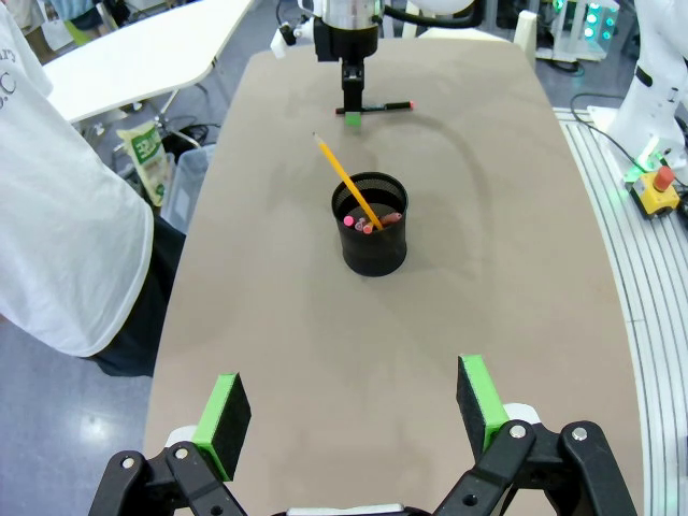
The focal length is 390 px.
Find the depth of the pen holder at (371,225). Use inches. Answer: Approximately 15.6 inches.
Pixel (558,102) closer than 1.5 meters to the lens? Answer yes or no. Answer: No.
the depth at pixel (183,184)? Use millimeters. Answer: Approximately 1790 millimeters.
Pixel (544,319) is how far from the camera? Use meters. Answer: Approximately 0.425 meters.
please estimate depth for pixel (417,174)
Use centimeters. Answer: Approximately 55.3 centimeters.
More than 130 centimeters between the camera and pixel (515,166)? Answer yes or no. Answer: No.
